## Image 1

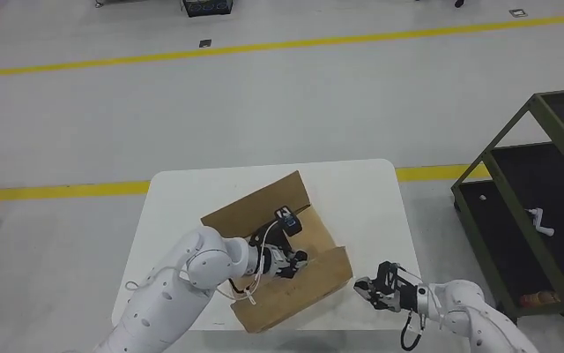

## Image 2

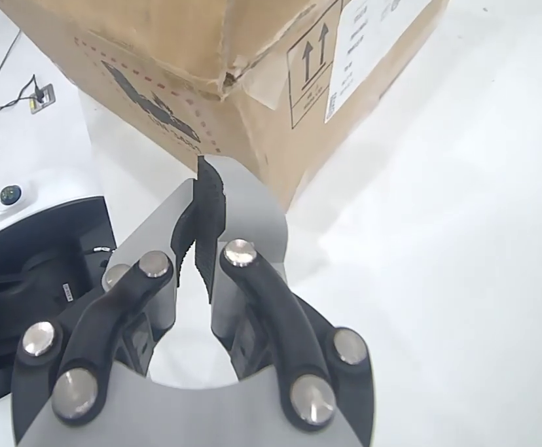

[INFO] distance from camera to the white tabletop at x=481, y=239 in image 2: 9.4 inches
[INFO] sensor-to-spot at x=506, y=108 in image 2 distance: 10.3 inches
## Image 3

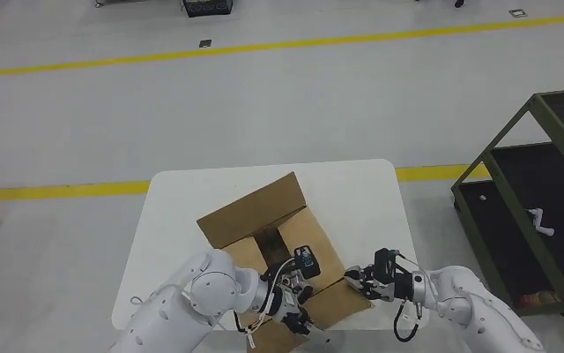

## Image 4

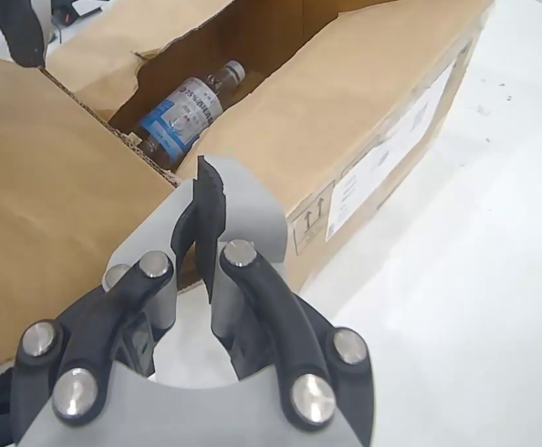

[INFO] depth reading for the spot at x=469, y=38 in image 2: 11.2 inches
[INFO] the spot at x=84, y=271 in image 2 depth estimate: 25.1 inches
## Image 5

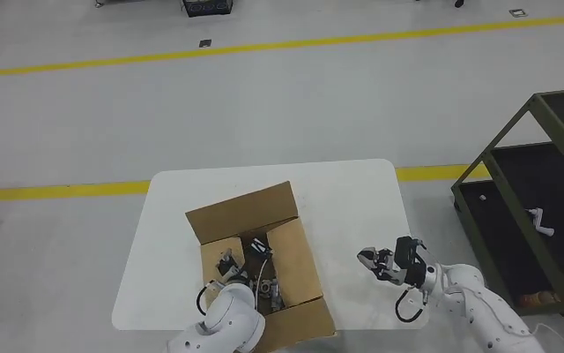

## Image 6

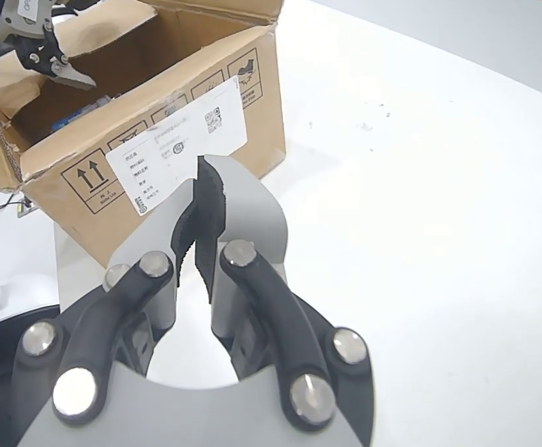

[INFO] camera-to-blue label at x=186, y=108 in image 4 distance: 13.2 inches
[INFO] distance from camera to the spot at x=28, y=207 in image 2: 22.3 inches
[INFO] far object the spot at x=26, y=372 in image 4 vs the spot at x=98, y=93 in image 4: The spot at x=98, y=93 in image 4
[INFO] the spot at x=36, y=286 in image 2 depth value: 23.3 inches
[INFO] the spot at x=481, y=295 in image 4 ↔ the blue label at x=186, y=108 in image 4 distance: 12.8 inches
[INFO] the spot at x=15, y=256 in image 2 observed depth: 23.4 inches
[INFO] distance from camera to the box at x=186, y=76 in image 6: 8.7 inches
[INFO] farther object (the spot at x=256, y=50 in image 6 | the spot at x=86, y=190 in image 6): The spot at x=256, y=50 in image 6
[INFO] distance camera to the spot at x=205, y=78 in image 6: 9.0 inches
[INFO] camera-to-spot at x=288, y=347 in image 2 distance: 2.8 inches
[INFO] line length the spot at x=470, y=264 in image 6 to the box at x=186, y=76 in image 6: 11.1 inches
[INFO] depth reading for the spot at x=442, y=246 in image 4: 12.3 inches
